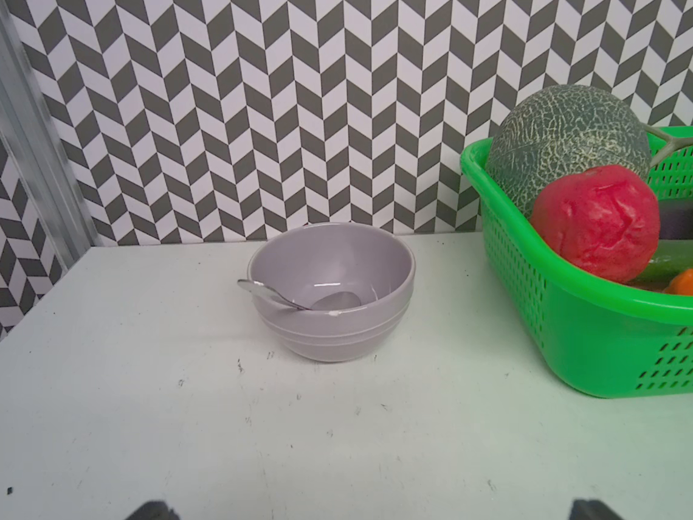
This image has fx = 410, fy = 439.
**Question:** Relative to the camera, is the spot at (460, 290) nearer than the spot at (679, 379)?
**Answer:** No

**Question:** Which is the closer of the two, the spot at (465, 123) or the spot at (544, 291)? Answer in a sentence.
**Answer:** In the comparison between the spot at (465, 123) and the spot at (544, 291), the closer to the camera is the spot at (544, 291).

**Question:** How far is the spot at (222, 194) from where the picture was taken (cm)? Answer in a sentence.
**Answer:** From the viewpoint of this photo, the spot at (222, 194) is 46.3cm away.

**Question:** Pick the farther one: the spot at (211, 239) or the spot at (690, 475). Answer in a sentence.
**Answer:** Seen from the camera, of the spot at (211, 239) and the spot at (690, 475) the further one is the spot at (211, 239).

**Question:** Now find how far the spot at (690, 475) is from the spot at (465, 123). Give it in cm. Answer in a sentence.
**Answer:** The straight-line distance between the spot at (465, 123) and the spot at (690, 475) is 33.1cm.

